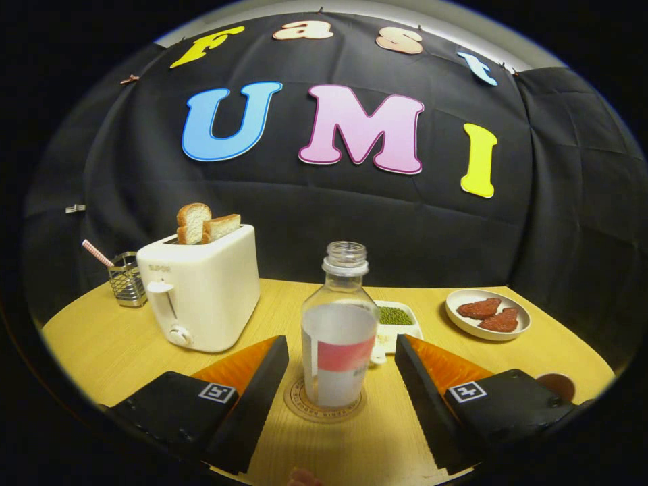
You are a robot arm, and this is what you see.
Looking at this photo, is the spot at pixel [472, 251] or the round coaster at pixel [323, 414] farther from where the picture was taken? The spot at pixel [472, 251].
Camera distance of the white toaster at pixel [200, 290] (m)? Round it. 0.22 m.
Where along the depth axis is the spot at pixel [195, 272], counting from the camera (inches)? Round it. 8 in.
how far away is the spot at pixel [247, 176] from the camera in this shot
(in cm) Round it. 53 cm.
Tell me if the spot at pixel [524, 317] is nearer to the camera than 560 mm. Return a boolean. True
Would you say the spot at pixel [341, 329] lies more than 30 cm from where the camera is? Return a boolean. False
